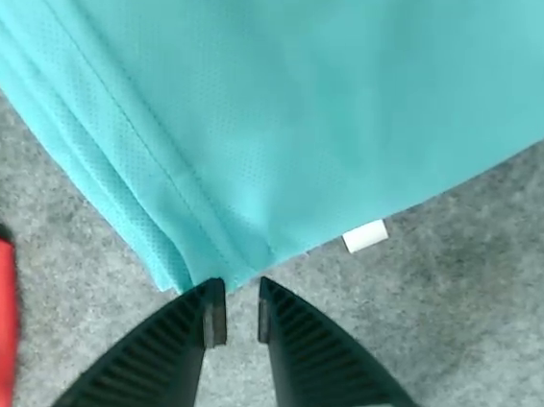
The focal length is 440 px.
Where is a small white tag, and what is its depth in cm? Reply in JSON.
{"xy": [365, 236], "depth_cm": 14.7}
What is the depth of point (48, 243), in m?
0.138
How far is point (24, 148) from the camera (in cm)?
12.2
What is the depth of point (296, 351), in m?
0.100
